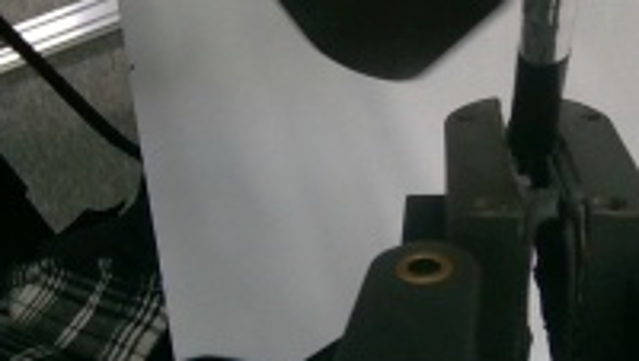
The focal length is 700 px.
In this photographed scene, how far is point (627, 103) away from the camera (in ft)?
0.699

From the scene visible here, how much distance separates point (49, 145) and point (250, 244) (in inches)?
41.43

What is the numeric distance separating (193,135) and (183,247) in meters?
0.042

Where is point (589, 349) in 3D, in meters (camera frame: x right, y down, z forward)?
(0.031, 0.020, 0.077)

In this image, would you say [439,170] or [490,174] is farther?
[439,170]

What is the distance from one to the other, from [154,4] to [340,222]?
129 millimetres

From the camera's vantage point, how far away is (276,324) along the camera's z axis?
214mm

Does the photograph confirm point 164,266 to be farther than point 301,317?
Yes

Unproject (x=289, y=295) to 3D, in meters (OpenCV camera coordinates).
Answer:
(-0.008, 0.034, 0.217)

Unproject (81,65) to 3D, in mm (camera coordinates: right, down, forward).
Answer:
(-382, -193, 1226)

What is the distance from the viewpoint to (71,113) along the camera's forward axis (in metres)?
1.214

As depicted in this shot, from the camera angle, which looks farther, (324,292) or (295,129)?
(295,129)

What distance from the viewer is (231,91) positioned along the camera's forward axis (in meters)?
0.259

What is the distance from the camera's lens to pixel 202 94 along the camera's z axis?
0.262 meters

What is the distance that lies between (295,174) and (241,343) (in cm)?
5.6

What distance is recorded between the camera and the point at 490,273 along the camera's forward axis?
0.079m

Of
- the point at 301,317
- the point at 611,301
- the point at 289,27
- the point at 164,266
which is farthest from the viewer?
the point at 289,27

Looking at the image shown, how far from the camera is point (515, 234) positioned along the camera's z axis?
78 millimetres

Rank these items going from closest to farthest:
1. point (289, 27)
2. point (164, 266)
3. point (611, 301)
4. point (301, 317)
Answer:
point (611, 301)
point (301, 317)
point (164, 266)
point (289, 27)

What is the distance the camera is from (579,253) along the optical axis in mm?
75

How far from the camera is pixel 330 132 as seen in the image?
23.9cm

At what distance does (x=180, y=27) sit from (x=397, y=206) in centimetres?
12.0
